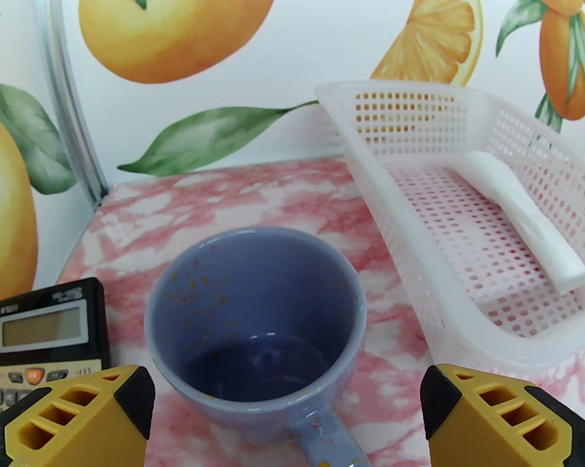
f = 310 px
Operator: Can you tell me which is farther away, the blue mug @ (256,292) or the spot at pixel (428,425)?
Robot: the blue mug @ (256,292)
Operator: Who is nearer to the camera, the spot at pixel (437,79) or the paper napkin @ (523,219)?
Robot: the paper napkin @ (523,219)
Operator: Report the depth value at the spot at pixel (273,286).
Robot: about 16.5 cm
